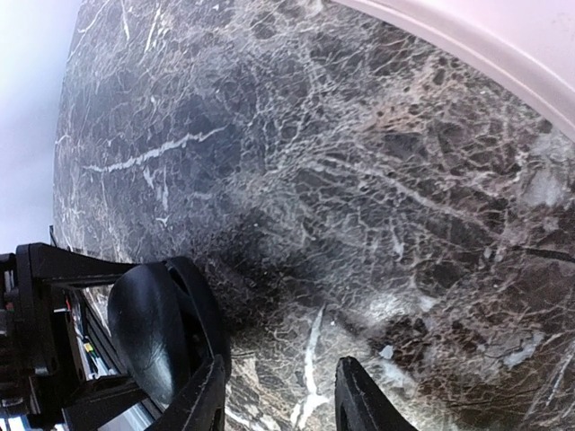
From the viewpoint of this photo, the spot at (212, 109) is 15.3 cm away.
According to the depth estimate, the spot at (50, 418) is 11.1 cm from the camera.
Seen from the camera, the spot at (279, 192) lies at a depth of 12.8 cm.
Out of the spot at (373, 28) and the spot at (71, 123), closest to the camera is the spot at (373, 28).
